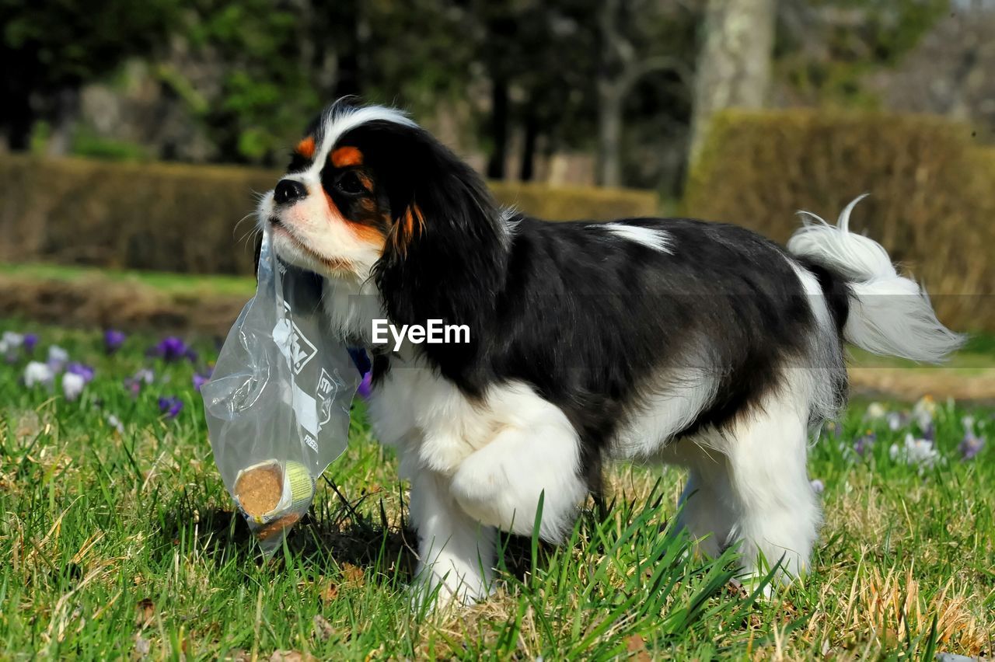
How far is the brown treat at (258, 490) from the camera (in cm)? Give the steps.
Edges: (258, 465), (258, 518)
Actual size: about 14.8 cm
Apparent size = 518 - 465 = 53 px
Focal length: about 1100 px
Depth = focal length * actual size / apparent size = 1100 * 14.8 / 53 = 307.2 cm
